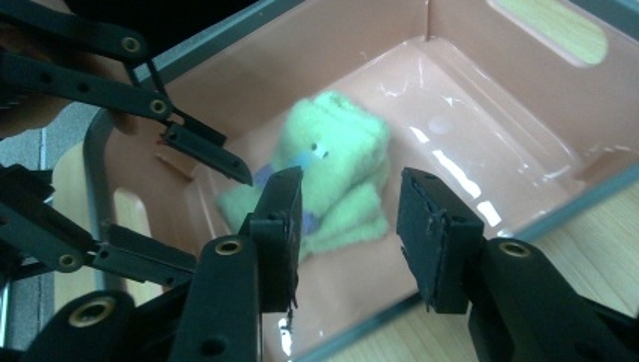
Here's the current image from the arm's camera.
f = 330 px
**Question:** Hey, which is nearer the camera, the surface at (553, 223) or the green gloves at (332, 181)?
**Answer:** The surface at (553, 223) is the nearer one.

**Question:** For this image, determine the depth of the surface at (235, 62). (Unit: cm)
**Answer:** The camera is 22.6 centimeters from the surface at (235, 62).

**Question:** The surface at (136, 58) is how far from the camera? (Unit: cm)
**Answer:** I'd say 12.6 centimeters.

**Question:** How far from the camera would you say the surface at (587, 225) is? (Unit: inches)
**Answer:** The surface at (587, 225) sits about 7.3 inches away.

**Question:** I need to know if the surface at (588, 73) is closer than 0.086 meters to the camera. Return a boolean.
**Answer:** false

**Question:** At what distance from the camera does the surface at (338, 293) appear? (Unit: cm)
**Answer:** The camera is 20.3 centimeters from the surface at (338, 293).

